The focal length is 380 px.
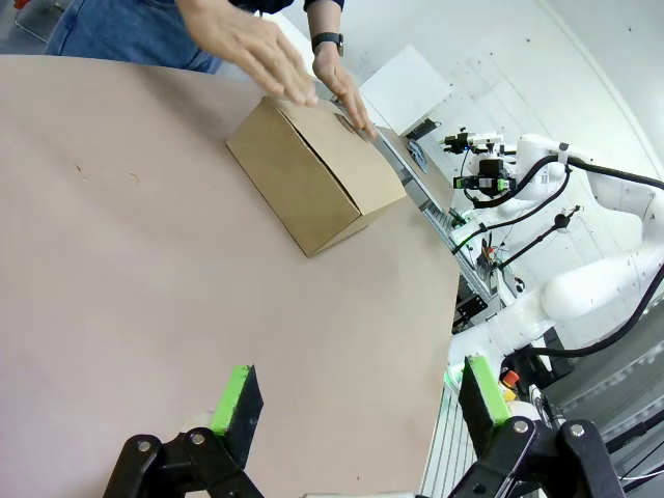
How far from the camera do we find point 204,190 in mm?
366

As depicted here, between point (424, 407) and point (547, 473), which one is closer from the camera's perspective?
point (547, 473)

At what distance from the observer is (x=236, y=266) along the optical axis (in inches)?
13.31

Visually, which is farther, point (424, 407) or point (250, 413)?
point (424, 407)

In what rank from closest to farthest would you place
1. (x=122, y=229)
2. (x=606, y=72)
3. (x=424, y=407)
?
(x=122, y=229) → (x=424, y=407) → (x=606, y=72)

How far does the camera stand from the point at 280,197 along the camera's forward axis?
429 millimetres

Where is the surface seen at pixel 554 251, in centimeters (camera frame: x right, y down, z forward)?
(207.6, -2.9, 310.1)

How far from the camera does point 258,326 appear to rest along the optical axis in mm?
317

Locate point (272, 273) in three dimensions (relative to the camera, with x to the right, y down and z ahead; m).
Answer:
(-0.060, 0.019, 0.374)

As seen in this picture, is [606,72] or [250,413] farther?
[606,72]

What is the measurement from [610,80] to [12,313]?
3929 millimetres

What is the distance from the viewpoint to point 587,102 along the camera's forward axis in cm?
262.8

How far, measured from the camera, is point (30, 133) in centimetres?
22.4

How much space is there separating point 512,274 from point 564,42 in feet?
7.17

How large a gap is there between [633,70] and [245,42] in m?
3.43

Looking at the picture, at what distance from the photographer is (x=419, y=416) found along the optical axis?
0.42 m

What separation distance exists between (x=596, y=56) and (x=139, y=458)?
3859 millimetres

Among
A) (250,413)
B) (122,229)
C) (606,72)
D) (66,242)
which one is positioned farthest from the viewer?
(606,72)

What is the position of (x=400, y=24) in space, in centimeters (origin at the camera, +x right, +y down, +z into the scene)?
(62.2, -208.3, 293.3)

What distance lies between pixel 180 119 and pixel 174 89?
6.6 cm

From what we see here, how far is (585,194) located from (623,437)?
3.15 metres

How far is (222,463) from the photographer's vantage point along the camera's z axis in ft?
0.26

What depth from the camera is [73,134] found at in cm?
26.1
